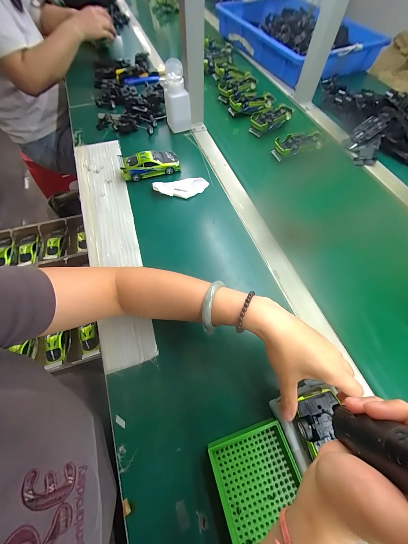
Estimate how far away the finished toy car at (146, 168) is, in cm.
48.4
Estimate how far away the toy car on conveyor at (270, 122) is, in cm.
57.2
